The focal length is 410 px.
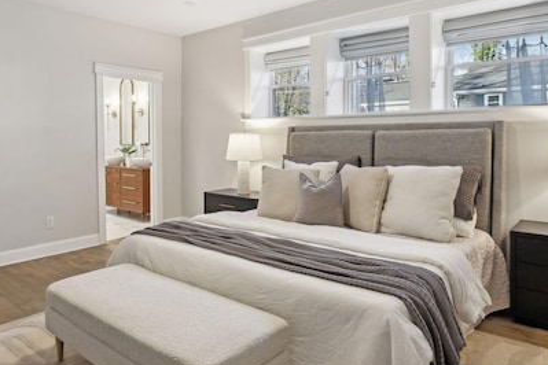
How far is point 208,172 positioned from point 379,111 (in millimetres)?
2385

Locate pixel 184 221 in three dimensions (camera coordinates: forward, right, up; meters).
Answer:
(3.10, -0.67, -0.28)

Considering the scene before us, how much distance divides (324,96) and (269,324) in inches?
109

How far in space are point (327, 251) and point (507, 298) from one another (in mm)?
1469

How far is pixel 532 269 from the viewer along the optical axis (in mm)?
2834

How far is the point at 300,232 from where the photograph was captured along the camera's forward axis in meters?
2.75

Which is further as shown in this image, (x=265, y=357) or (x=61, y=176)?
(x=61, y=176)

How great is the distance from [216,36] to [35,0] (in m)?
2.03

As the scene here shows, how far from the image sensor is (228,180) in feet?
16.8

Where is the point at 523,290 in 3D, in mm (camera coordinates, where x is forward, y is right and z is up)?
(2882, 1626, -692)

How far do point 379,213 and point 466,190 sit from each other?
0.63 m

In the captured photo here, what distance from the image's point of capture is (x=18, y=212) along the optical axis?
4.07m

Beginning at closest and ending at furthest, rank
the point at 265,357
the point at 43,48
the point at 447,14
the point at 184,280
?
1. the point at 265,357
2. the point at 184,280
3. the point at 447,14
4. the point at 43,48

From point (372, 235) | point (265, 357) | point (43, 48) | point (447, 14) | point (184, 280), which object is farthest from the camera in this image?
point (43, 48)

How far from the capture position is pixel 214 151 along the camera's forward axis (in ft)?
17.1

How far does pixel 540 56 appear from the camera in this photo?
316cm

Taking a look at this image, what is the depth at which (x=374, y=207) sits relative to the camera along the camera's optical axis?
2.93 meters

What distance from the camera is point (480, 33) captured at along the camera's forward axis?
3374 millimetres

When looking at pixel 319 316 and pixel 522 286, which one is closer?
pixel 319 316

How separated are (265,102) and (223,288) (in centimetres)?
309

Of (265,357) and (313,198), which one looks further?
(313,198)

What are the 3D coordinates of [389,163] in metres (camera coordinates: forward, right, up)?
(3.49, 0.95, 0.16)

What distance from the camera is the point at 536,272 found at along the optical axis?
2.82 meters
